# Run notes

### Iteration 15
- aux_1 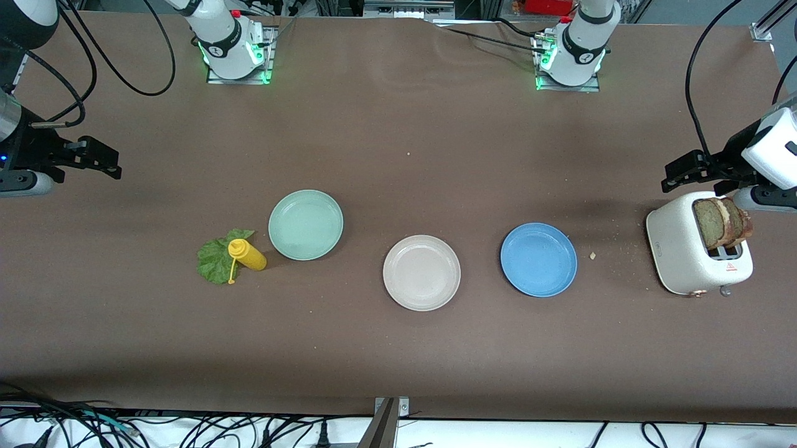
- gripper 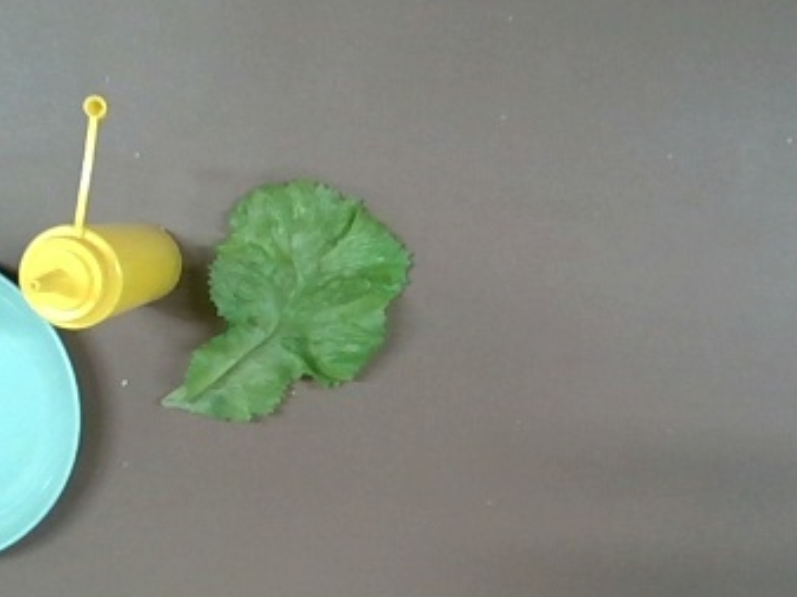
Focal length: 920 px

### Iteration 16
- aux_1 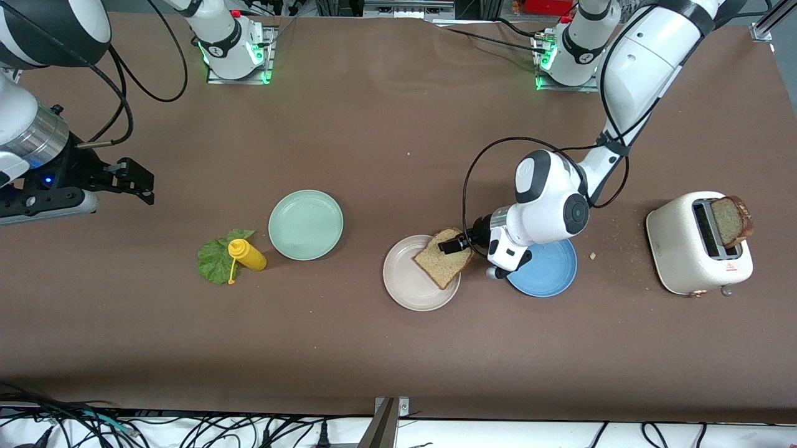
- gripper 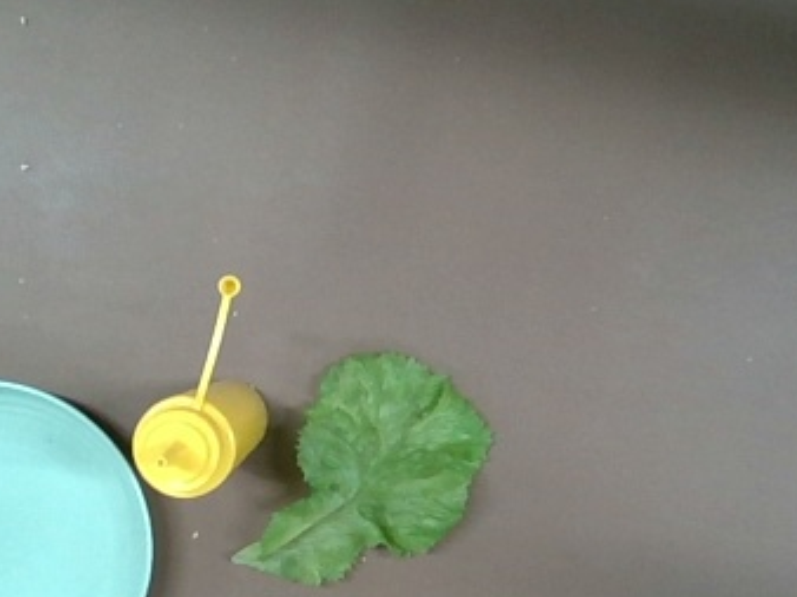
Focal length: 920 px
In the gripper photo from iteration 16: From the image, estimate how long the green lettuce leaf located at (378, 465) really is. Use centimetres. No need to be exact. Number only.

15

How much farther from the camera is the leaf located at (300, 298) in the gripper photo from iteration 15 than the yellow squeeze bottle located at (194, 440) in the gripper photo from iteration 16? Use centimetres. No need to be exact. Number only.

14

